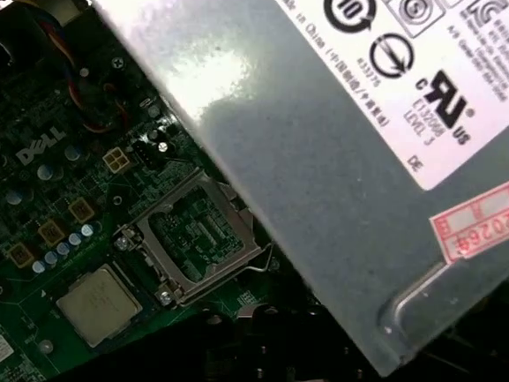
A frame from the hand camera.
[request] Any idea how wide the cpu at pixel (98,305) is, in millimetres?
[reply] ~33 millimetres
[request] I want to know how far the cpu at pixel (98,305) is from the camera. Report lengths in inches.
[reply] ~6.9 inches
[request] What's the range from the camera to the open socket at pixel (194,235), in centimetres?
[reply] ~18.4 centimetres
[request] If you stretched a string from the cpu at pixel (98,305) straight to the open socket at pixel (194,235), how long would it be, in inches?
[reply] ~2.3 inches
